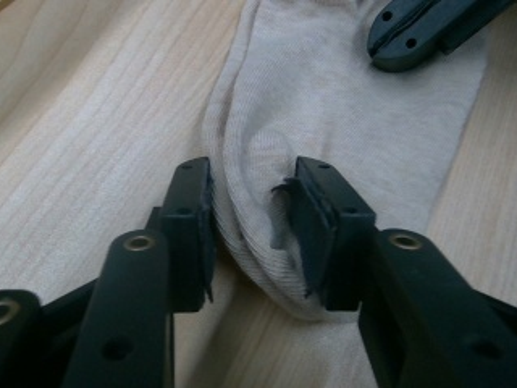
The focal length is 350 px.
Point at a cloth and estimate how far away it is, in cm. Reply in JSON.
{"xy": [302, 101], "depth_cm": 11.4}
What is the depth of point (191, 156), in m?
0.12
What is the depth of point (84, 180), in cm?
11.2
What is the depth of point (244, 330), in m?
0.10
